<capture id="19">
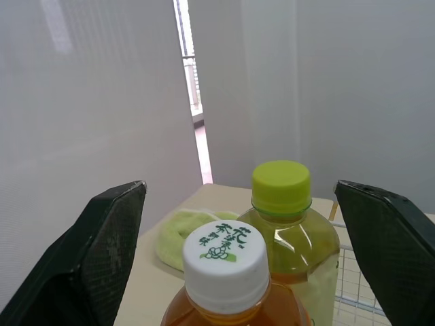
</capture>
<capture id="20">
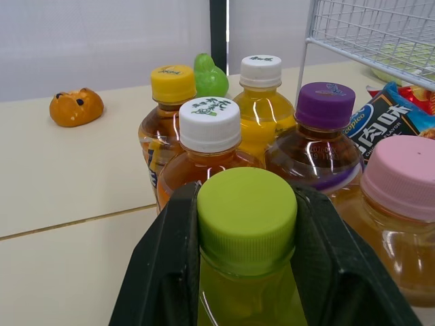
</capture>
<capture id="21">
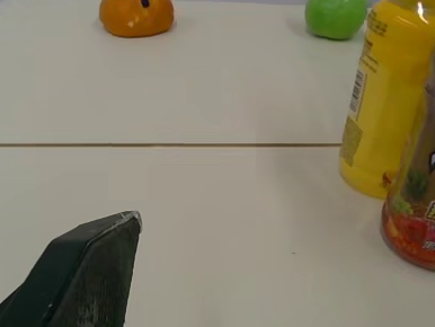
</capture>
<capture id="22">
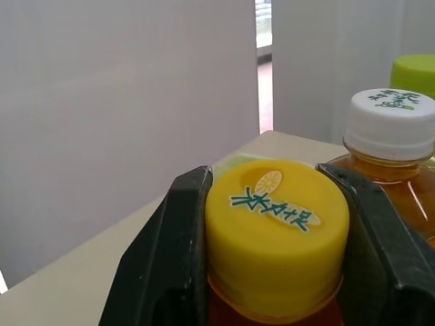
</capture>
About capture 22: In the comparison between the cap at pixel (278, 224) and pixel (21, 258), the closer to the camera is the cap at pixel (278, 224).
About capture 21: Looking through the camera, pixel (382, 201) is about 28.0 cm away.
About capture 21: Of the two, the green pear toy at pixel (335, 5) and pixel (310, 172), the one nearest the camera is pixel (310, 172).
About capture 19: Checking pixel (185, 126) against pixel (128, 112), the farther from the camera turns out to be pixel (185, 126).
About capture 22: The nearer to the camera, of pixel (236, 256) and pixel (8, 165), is pixel (236, 256).
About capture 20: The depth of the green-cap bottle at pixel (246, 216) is 7.7 cm.
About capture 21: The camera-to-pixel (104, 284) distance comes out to 8.0 cm.
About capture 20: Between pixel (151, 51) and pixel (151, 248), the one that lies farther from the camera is pixel (151, 51).
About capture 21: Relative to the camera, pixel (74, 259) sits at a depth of 7.4 cm.
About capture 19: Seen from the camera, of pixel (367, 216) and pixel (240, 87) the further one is pixel (240, 87).
